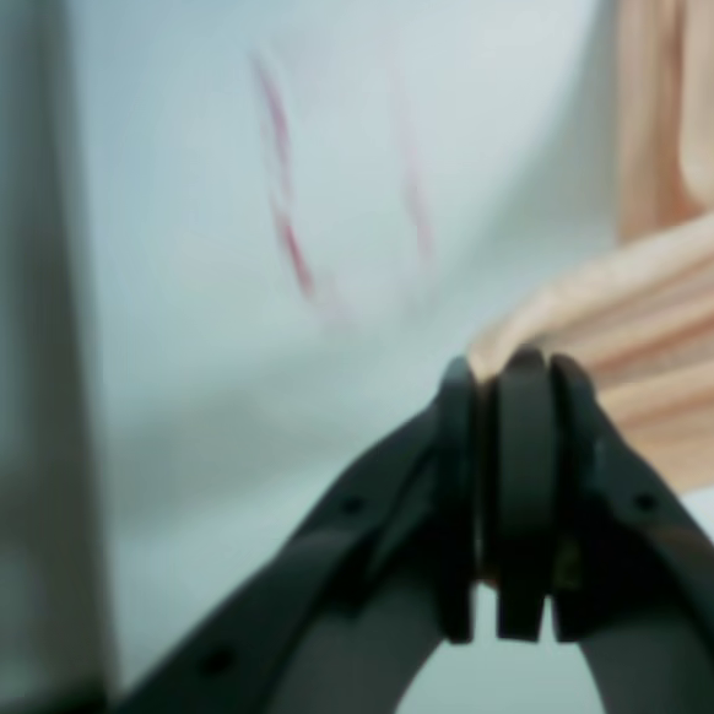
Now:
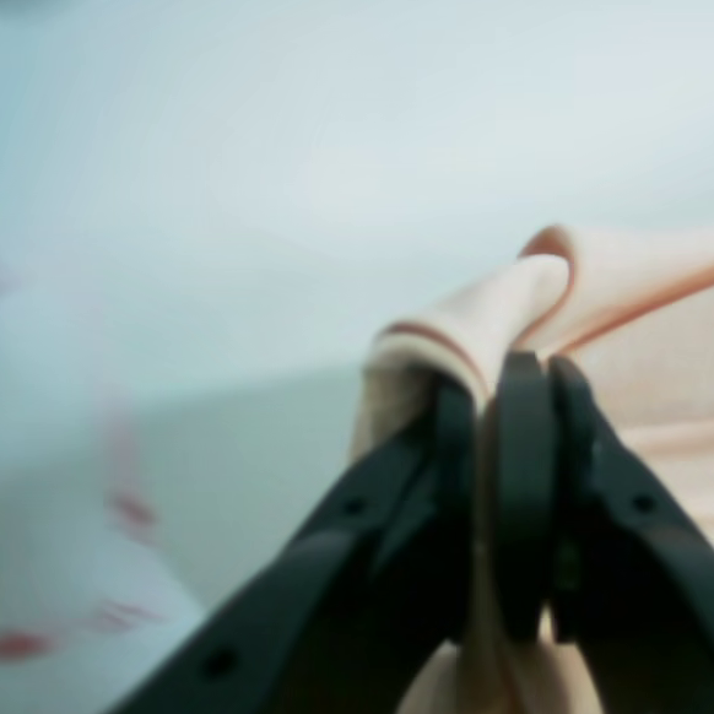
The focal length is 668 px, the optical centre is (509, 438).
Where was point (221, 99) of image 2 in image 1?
out of view
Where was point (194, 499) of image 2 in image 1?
[429, 155]
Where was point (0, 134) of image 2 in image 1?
out of view
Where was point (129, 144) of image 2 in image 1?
out of view
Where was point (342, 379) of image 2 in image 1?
[558, 45]
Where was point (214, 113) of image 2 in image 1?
out of view
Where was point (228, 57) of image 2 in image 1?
out of view
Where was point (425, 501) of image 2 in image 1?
on the gripper
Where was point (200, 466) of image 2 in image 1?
[435, 126]
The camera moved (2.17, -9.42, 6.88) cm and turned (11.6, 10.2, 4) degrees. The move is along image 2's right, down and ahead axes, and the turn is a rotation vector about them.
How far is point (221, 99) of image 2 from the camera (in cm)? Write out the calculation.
Match in image 1: out of view, so can't triangulate
Depth ~ 30.5 cm
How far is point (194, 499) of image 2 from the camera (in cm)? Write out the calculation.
Match in image 1: (429, 155)
Lens distortion: small
With the camera's turn undone = (429, 155) rotated by (-11.6, -10.2, -4) degrees = (298, 306)
Parallax in y = 306 - 499 = -193 px
Pixels from centre = 306 - 438 = -132 px
Depth = (focal length * move down - pixels from centre * move ahead) / parallax = (668 * (-9.42) - (-132) * 6.88) / (-193) = (-6292.56 - (-908.16)) / (-193) = -5384.4 / (-193) = 27.9 cm
